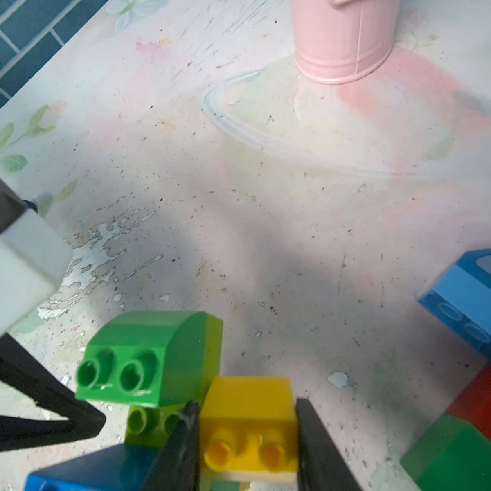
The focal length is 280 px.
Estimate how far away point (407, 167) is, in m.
0.223
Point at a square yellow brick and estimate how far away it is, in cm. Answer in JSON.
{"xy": [249, 415], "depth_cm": 8.3}
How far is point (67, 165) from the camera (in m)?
0.343
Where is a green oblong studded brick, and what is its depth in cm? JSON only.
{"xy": [454, 459], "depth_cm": 13.3}
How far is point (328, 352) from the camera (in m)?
0.192
